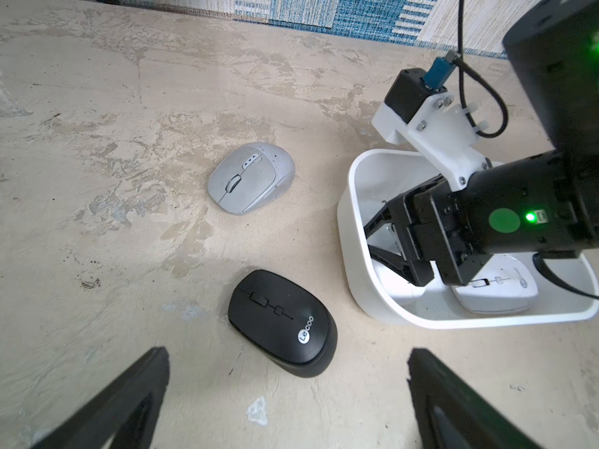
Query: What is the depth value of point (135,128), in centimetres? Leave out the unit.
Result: 27.5
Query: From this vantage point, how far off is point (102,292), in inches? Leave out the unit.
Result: 7.9
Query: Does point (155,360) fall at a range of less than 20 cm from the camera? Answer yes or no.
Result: yes
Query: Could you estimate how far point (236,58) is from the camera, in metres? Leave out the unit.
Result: 0.373
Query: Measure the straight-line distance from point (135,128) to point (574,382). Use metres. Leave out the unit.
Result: 0.526
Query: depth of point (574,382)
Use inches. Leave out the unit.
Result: 10.5
